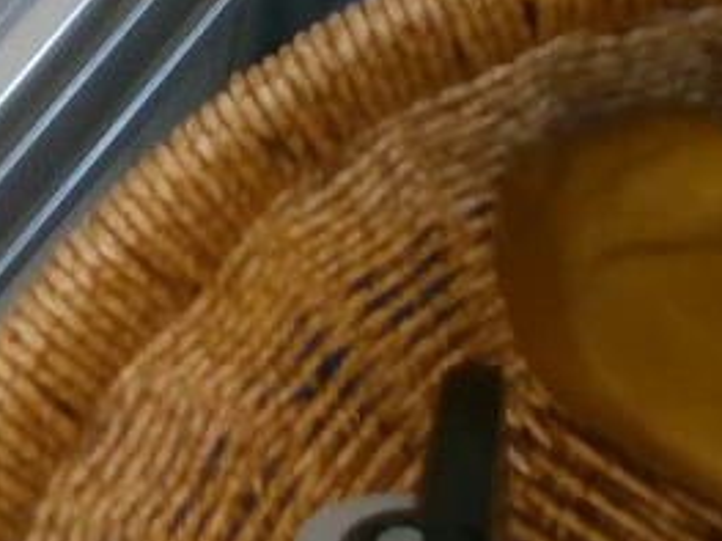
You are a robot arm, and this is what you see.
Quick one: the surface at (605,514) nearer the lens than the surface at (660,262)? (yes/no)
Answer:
no
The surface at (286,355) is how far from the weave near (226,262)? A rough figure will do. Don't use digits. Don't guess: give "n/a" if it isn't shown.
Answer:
three centimetres
